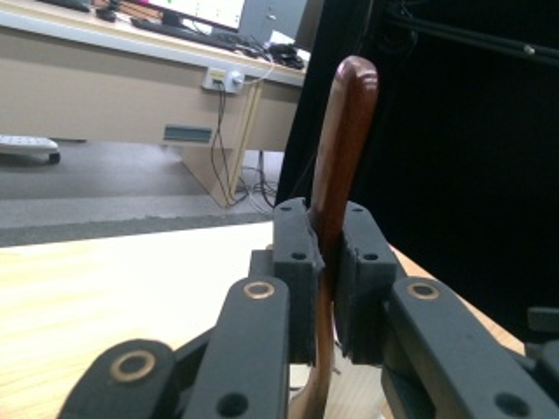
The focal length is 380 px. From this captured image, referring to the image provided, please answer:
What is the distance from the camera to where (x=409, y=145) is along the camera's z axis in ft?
5.03

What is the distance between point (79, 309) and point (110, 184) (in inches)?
61.57

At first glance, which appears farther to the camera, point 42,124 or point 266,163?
point 266,163

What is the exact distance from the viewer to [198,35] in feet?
5.36

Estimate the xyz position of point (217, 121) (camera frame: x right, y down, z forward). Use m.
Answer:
(-0.275, -0.391, 1.680)

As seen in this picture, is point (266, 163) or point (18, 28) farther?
point (266, 163)

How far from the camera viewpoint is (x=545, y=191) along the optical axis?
112.5 cm

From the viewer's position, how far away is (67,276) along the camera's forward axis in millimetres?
421

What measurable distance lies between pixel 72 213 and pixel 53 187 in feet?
0.74

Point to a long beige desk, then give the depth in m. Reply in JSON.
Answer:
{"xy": [84, 79], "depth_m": 1.319}

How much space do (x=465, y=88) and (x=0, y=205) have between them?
5.804 ft

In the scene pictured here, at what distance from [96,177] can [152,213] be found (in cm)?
39.2

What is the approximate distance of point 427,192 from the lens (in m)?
1.47

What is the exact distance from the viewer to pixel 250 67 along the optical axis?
5.310 ft

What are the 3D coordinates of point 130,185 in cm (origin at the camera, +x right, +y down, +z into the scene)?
(-73.2, -11.6, 185.7)

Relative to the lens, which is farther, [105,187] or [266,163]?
[266,163]

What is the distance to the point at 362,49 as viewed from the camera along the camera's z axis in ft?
4.88

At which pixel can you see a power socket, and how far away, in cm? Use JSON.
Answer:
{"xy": [224, 81], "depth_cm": 158.1}

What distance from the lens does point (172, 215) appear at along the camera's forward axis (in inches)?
68.45
